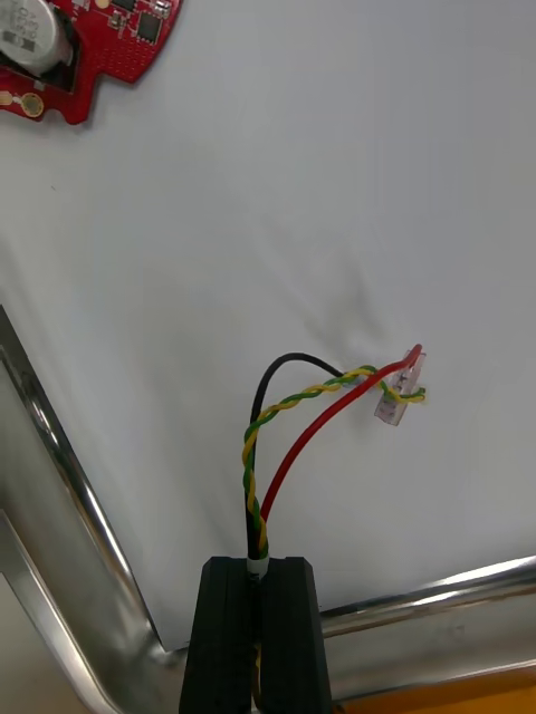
As for the spot at (361, 46) and the spot at (440, 402), the farther away is the spot at (440, 402).
In this photo, of the spot at (284, 221) and the spot at (78, 497), the one closer to the camera is the spot at (284, 221).
Looking at the spot at (67, 642) and the spot at (457, 99), the one further back is the spot at (67, 642).
Relative to the camera, the spot at (519, 406) sits at a depth of 6.0 in.
The Euclidean distance from the spot at (78, 497) to the spot at (519, 406) measures 6.4 in.
